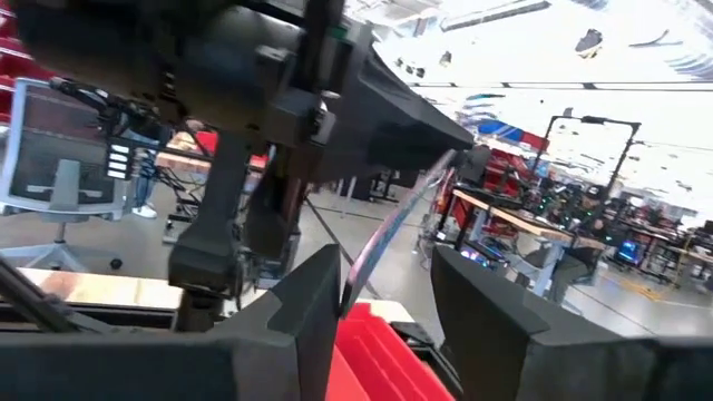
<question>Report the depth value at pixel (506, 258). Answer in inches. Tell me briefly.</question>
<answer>Relative to the camera, pixel (506, 258) sits at a depth of 131.4 in.</answer>
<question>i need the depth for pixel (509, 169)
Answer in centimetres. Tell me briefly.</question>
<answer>The z-distance from the camera to pixel (509, 169) is 384.1 cm.</answer>
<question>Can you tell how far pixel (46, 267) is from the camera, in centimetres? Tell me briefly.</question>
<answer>From the viewpoint of this photo, pixel (46, 267) is 202.0 cm away.</answer>
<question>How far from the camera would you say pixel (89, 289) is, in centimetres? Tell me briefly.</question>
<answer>The distance from the camera to pixel (89, 289) is 53.8 cm.</answer>
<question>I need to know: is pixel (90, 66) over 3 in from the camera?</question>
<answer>Yes</answer>
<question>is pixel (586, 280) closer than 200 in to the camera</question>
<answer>Yes</answer>
